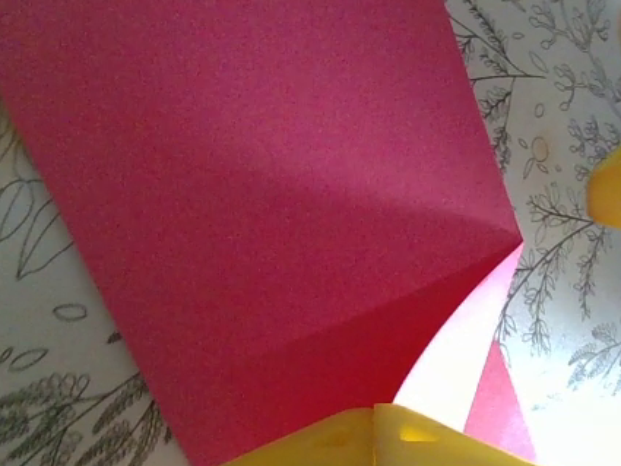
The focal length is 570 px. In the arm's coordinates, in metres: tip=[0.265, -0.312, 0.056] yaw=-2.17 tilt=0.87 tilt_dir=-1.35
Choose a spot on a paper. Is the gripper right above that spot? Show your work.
Paper: at (218, 56)
Spot straight below the gripper: (267, 408)
Error right in the image ~ -0.016 m
Error up in the image ~ 0.074 m
Image right, in the arm's axes = (cos(yaw), sin(yaw)) = (cos(-2.17), sin(-2.17)) = (-0.564, -0.826)
Image up, in the arm's axes = (-sin(yaw), cos(yaw)) = (0.826, -0.564)
Move = error right * image right + error up * image up = -0.016 * (-0.564, -0.826) + 0.074 * (0.826, -0.564) = (0.070, -0.029) m
New position = tip + move = (0.265, -0.312) + (0.070, -0.029) = (0.335, -0.341) m
Length of the move = sqrt(0.070**2 + (-0.029)**2) = 0.076 m
Lined up (within 0.02 m)? 0.076 >= 0.02, so no
